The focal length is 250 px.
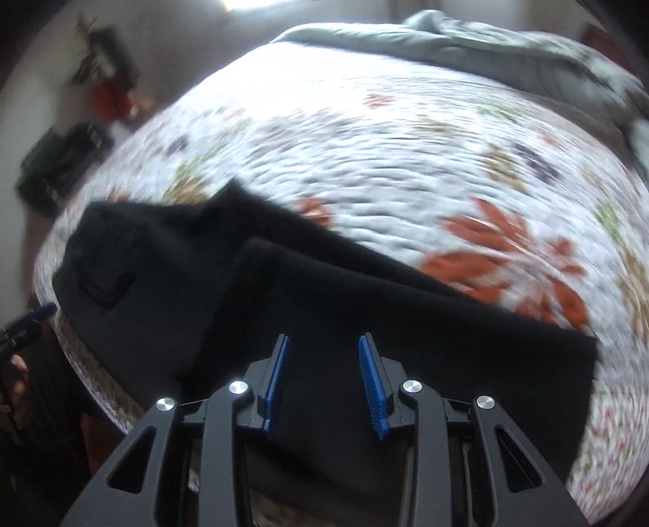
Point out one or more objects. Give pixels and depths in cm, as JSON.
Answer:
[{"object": "pants", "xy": [365, 300], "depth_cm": 15.1}]

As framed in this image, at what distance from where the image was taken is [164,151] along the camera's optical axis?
39.8 centimetres

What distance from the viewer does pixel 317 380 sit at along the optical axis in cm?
13.9

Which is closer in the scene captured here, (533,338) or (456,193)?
(533,338)

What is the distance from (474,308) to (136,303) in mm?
283

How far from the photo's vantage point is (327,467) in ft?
0.353

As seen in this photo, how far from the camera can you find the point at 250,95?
20.22 inches

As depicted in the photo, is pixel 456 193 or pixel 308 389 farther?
pixel 456 193

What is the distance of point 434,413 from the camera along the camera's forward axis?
0.203ft

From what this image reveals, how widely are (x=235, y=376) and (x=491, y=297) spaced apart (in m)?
0.182

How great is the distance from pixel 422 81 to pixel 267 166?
0.445 meters

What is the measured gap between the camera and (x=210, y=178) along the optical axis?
0.288 m

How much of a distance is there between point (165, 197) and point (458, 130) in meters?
0.424

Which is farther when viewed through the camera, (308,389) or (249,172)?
(249,172)

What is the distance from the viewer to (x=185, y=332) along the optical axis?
0.171 metres

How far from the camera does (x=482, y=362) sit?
0.406 feet

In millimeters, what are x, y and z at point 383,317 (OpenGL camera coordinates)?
(36, -25, -146)

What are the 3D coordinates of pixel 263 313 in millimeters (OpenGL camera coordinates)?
(-40, -25, -162)
